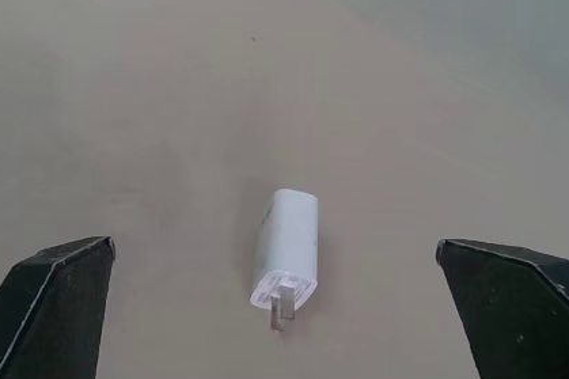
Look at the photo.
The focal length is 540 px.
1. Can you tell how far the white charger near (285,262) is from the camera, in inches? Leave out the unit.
9.4
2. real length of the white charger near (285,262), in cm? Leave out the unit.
6.9
